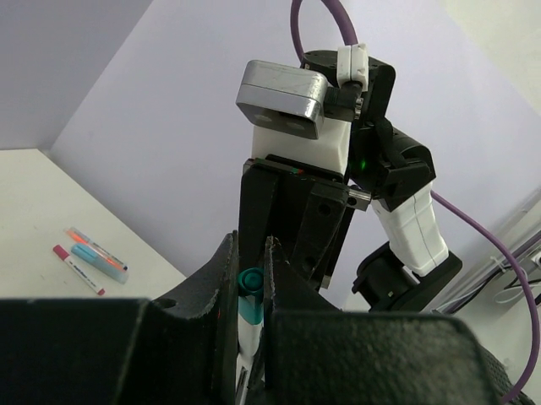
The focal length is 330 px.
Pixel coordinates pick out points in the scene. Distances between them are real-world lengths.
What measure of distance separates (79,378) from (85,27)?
806 mm

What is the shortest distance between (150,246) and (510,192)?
0.904 m

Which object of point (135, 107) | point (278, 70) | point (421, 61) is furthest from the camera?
point (135, 107)

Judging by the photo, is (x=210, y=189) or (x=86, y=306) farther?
(x=210, y=189)

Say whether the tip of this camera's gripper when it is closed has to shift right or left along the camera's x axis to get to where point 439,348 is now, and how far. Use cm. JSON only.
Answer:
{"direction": "right", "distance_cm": 2.3}

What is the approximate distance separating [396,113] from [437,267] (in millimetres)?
454

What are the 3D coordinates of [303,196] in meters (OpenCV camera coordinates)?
(0.020, -0.005, 0.198)

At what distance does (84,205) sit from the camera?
0.760 meters

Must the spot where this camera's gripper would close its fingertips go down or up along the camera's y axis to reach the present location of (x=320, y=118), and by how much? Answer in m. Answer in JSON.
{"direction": "up", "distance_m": 0.062}

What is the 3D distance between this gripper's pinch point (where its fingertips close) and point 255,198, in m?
0.051

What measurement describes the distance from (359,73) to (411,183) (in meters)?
0.158

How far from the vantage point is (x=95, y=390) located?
31 millimetres

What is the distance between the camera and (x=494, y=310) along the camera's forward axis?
922mm

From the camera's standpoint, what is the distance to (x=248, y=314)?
14.3 cm

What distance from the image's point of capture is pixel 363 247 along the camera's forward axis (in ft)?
2.707

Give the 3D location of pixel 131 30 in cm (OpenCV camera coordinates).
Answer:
(-32.4, -40.9, 77.0)

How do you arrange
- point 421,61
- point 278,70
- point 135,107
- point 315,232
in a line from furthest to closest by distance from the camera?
point 135,107, point 421,61, point 315,232, point 278,70

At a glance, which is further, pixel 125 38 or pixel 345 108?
pixel 125 38

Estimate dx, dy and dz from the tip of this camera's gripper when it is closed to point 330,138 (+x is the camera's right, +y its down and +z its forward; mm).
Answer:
(41, -55, 39)

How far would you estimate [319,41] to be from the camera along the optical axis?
749 mm

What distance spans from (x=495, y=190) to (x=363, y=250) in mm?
358

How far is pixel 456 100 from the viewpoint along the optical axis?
769mm

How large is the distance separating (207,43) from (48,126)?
0.425 metres

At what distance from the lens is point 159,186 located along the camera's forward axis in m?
0.842

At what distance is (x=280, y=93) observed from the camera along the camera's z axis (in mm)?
159

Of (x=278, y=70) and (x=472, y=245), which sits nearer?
(x=278, y=70)

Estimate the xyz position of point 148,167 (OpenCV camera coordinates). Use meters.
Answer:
(-0.306, -0.094, 0.835)
